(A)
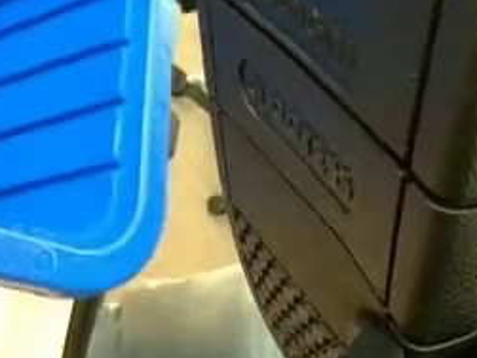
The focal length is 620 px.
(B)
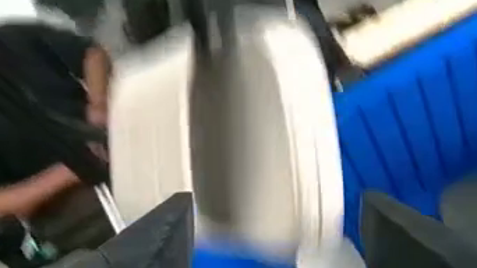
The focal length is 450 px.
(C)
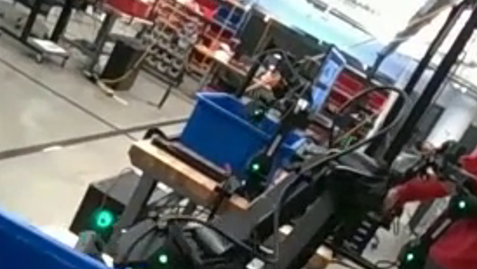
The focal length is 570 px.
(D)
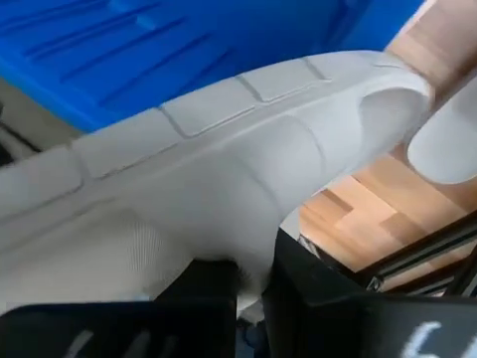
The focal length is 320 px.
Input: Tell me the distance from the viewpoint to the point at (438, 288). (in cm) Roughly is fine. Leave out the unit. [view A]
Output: 8
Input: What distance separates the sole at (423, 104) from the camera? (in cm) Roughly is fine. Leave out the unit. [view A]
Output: 7
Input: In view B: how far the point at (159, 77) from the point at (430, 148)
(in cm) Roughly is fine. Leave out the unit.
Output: 37
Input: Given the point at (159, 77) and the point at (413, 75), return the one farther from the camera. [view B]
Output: point at (413, 75)
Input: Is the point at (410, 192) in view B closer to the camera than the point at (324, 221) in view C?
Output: yes
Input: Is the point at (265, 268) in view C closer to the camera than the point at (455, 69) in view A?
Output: no
